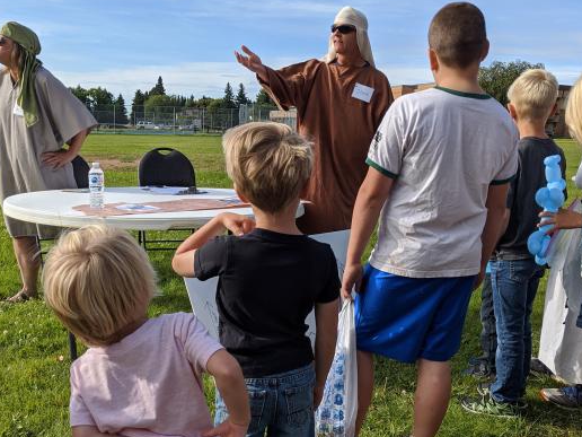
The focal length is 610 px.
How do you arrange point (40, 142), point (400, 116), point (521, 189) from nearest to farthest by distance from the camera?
point (400, 116) → point (521, 189) → point (40, 142)

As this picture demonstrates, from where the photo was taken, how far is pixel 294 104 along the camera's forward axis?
10.8 feet

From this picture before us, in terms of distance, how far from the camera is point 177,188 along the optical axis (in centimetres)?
452

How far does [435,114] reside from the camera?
2.15 meters

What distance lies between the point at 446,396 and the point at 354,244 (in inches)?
27.9

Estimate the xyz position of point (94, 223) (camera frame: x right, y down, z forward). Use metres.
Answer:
(-0.94, 0.02, 2.92)

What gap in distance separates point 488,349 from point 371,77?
1.64 m

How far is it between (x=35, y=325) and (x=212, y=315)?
5.25ft

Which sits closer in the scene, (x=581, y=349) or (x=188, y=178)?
(x=581, y=349)

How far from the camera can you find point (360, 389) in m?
2.50

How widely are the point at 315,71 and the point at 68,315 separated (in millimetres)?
2248

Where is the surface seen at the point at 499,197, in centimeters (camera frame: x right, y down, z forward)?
(82, -8, 240)

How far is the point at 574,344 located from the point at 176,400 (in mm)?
2377

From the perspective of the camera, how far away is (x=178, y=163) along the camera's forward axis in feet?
16.6

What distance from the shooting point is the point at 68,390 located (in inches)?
124

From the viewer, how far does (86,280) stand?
1362 mm

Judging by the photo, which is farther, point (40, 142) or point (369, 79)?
point (40, 142)

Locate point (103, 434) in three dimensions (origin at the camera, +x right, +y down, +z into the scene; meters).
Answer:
(-0.47, 0.54, 1.51)

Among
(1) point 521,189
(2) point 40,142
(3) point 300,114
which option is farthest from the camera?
(2) point 40,142

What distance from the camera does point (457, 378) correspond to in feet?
11.2

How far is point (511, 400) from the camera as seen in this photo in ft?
9.80

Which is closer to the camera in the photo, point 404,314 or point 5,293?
point 404,314

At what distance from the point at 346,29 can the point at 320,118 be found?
48 centimetres
